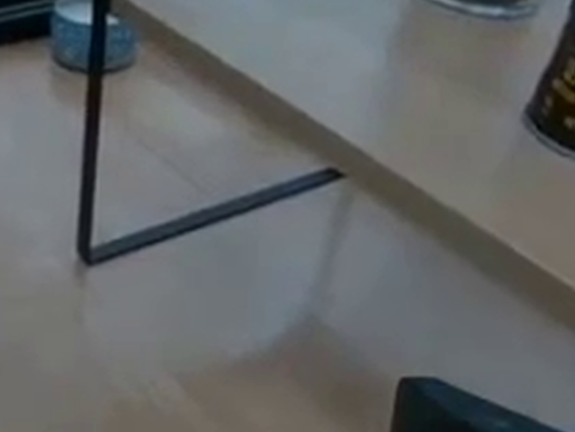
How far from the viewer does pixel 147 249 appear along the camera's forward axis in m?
0.477

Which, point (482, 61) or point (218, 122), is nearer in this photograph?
point (482, 61)

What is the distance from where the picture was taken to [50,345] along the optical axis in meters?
0.401

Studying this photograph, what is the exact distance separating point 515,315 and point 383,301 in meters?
0.067

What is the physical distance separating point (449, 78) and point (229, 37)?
0.268 ft

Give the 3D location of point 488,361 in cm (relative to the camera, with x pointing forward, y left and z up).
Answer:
(45.9, -9.1, -7.0)

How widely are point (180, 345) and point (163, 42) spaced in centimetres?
14.5

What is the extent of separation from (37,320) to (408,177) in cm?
20.6

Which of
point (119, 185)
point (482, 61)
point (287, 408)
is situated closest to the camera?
point (482, 61)

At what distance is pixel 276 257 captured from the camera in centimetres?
49.6

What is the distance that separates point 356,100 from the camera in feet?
1.072

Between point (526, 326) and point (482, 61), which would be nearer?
point (482, 61)

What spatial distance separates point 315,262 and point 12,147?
0.644 ft

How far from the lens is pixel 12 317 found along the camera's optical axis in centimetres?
41.1

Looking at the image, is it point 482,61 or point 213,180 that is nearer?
point 482,61

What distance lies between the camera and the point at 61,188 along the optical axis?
1.664 ft

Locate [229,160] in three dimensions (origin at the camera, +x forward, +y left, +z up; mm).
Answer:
(569, 38, 34)

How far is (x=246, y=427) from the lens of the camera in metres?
0.388

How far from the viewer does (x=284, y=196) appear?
0.545m

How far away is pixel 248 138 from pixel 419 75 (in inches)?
10.02

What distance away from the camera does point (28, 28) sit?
66.2cm

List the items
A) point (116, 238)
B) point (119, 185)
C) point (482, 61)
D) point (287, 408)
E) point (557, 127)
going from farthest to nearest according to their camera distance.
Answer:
point (119, 185)
point (116, 238)
point (287, 408)
point (482, 61)
point (557, 127)

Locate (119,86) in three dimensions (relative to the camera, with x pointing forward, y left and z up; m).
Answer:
(0.623, 0.118, 0.091)
